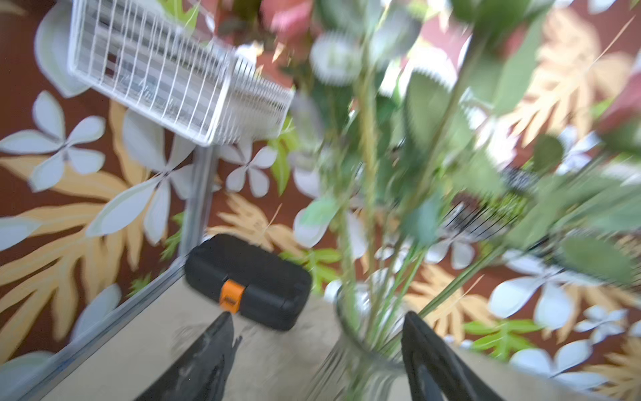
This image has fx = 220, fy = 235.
gripper needs to avoid the black case at (277,283) — move left or right?
Options: right | left
right

Does the orange latch show up to the left of the hand in the frame?
Options: Yes | No
Yes

Does the gripper overshoot the orange latch with its fingertips when it advances 10 centimetres in its pointing direction?
Options: No | Yes
No

